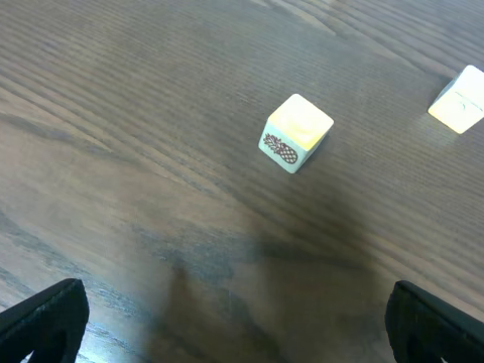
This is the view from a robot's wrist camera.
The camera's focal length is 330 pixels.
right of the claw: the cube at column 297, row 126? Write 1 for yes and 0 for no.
1
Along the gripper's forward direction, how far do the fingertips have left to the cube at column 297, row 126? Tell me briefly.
Approx. 108 mm.
